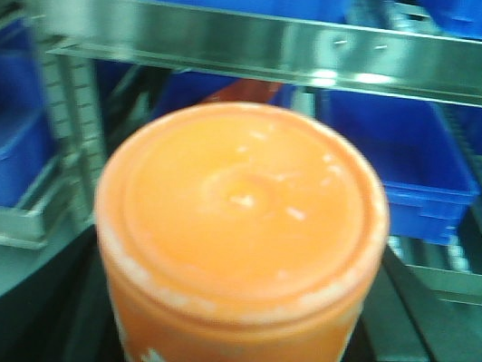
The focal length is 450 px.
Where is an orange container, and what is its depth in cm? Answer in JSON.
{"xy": [241, 216], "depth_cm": 7.9}
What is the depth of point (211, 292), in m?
0.069
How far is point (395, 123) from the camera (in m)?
1.188
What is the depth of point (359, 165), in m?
0.092
